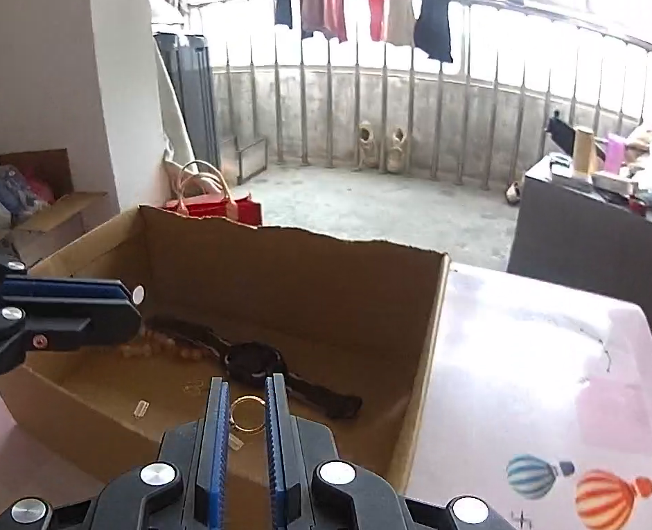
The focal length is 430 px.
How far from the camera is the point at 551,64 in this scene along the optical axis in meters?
1.653

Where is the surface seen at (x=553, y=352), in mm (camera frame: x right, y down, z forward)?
(221, 79, 360)

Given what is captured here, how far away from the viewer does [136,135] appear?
1069mm

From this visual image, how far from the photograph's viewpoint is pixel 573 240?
1.037 meters

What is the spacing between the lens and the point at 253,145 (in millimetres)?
2080

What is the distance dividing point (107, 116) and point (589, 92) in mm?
2030

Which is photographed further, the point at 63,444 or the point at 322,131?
the point at 322,131

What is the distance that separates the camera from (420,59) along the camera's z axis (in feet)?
6.059

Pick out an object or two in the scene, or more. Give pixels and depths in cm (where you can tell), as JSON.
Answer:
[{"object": "cardboard box", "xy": [423, 381]}, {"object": "pink table", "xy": [554, 388], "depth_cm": 32.2}]

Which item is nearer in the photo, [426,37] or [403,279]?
[403,279]

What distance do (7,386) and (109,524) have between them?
0.759 feet

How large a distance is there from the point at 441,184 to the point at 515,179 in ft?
1.295

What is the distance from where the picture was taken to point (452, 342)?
372mm

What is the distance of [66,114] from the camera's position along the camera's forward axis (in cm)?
93.8

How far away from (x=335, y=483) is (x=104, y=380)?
0.987ft

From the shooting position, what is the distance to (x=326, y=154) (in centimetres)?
219.7

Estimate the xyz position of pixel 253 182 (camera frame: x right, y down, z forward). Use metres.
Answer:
(-0.345, -0.402, 2.020)

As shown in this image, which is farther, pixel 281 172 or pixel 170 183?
pixel 281 172
